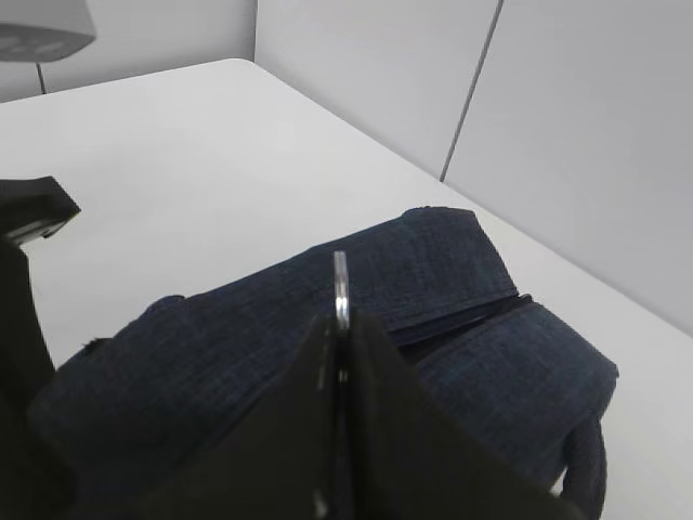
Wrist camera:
3D dist the spot at (x=121, y=119) to the spot at (x=461, y=495):
754 millimeters
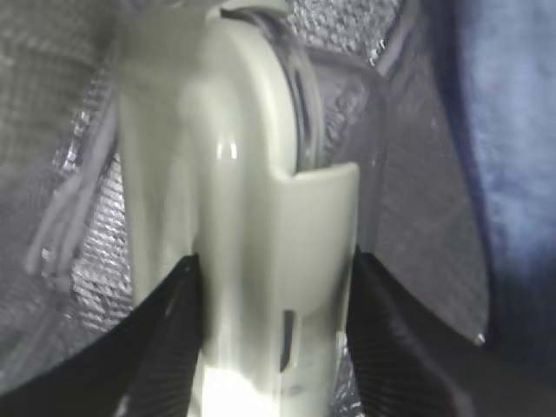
3D dist the spot at (x=294, y=121) to the spot at (x=279, y=266):
33 millimeters
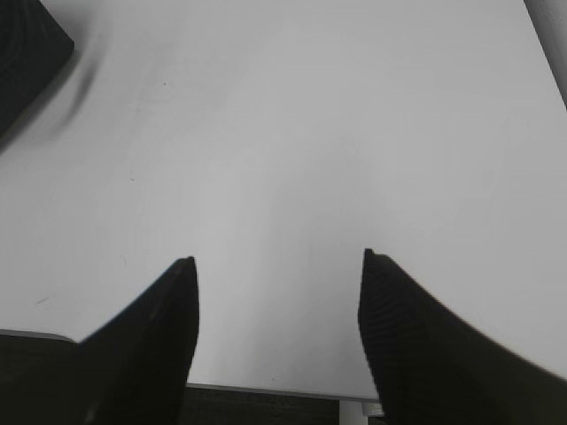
3D dist the spot at (x=289, y=343) to the spot at (x=503, y=328):
167 millimeters
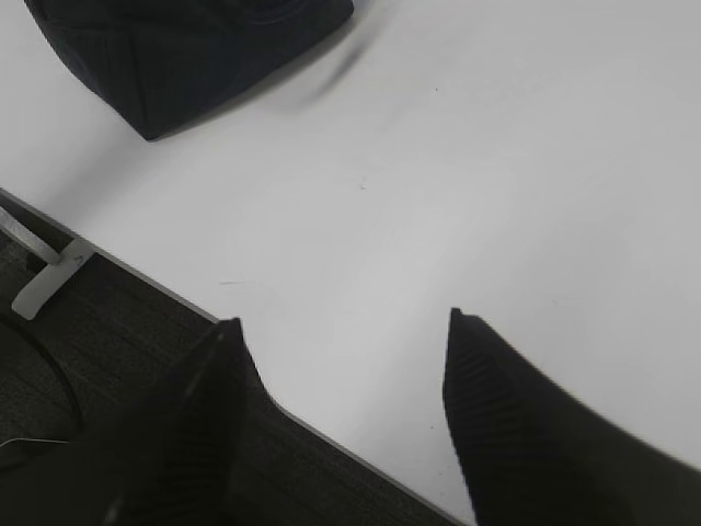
3D dist the spot at (x=566, y=307) to the spot at (x=114, y=448):
342 millimeters
